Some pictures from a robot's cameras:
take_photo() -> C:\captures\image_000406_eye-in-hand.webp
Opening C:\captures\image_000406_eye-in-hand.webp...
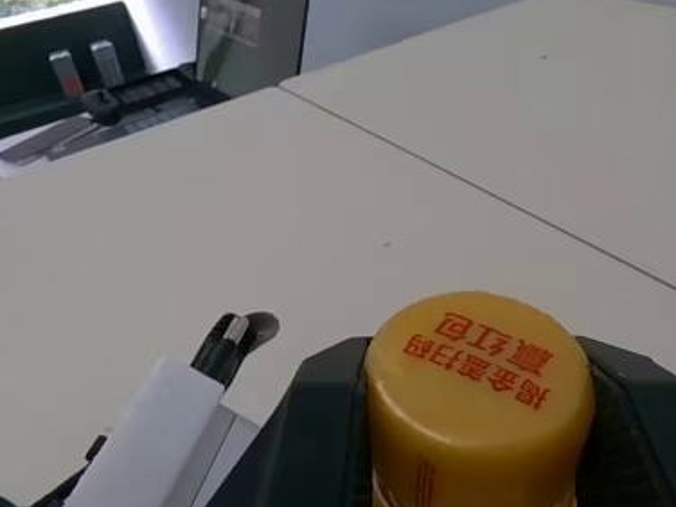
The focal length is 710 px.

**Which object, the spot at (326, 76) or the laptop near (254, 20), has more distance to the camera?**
laptop near (254, 20)

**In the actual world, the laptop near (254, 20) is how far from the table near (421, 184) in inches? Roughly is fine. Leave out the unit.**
21

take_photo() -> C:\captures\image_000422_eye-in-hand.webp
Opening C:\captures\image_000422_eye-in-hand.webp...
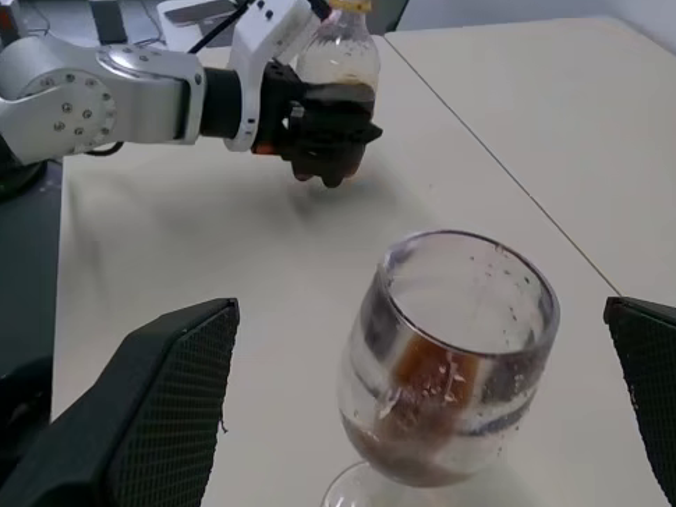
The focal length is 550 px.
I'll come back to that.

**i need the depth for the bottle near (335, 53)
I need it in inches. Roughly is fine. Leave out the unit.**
15

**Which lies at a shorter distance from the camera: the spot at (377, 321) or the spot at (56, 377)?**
spot at (377, 321)

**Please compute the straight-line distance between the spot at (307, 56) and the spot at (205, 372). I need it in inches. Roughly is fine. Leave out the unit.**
13

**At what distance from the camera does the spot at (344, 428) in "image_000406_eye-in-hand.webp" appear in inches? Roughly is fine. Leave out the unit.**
3

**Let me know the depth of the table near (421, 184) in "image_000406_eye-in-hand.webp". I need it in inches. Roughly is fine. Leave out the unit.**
18

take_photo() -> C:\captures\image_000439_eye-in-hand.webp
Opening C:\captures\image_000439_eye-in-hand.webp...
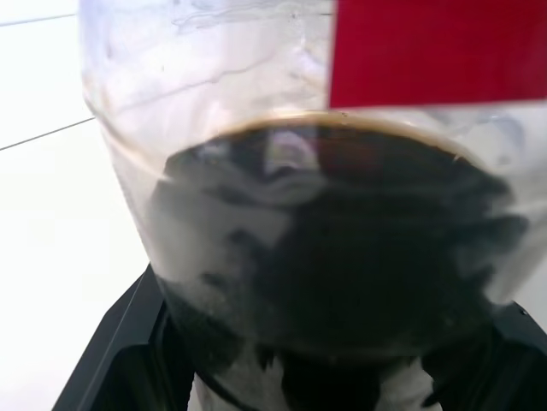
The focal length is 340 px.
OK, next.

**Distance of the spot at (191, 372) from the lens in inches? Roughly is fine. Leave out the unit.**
3

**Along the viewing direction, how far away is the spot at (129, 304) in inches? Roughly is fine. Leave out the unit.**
3

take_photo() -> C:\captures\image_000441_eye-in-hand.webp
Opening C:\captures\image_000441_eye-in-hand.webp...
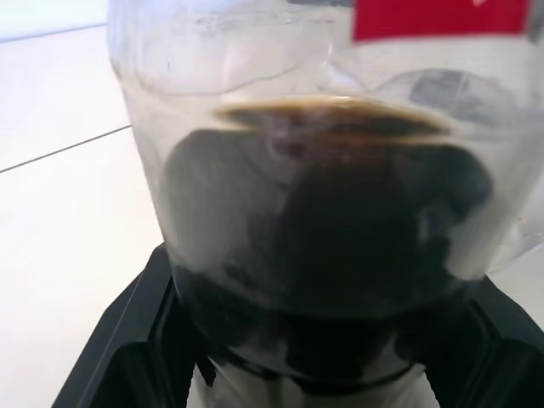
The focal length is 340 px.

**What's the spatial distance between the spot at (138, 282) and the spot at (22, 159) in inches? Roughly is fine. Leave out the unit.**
7

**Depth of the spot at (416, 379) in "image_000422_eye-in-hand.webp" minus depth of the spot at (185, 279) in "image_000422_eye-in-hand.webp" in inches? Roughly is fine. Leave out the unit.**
-9

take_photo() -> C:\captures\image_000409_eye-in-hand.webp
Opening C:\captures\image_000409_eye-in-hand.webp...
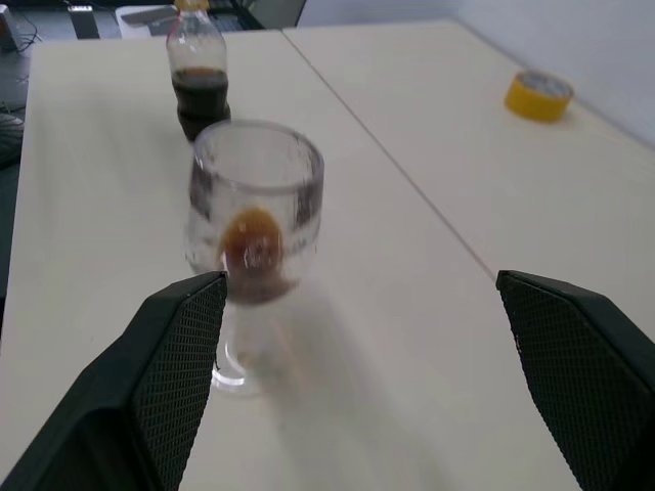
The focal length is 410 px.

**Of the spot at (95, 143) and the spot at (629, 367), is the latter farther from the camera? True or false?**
false

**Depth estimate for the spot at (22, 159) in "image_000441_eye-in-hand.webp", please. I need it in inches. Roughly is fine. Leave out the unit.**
8

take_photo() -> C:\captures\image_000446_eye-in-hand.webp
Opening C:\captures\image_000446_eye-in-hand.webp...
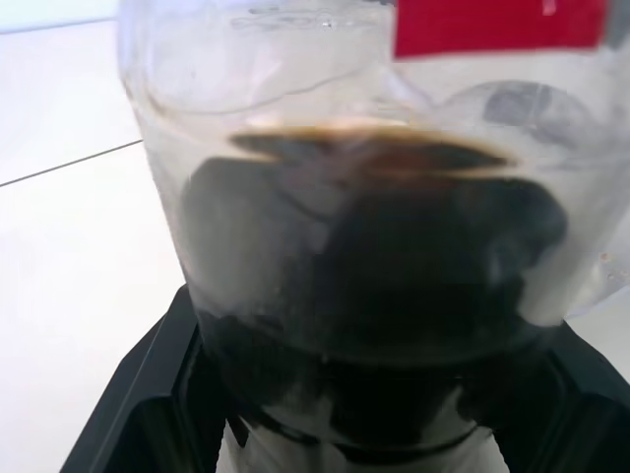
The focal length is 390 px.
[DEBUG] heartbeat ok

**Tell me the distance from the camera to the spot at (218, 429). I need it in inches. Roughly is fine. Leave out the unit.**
3

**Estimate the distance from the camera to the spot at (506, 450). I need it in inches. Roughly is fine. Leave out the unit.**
3

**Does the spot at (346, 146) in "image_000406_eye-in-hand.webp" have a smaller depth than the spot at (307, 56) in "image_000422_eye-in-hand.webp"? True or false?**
false

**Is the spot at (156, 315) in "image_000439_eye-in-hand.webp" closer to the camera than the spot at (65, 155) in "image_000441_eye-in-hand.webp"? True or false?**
true

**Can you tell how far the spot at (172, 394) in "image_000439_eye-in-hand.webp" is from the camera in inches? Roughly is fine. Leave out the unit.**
3

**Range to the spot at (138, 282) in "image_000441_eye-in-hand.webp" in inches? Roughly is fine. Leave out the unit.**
3

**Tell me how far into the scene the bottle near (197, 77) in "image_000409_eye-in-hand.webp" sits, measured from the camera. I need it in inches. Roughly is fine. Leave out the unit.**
16

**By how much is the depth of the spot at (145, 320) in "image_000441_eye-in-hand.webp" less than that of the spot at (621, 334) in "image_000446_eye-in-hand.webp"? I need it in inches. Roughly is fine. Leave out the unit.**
2

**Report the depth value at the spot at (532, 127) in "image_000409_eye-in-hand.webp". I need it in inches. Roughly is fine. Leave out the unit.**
22

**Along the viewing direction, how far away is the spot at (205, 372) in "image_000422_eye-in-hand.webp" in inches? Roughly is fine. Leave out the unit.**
3

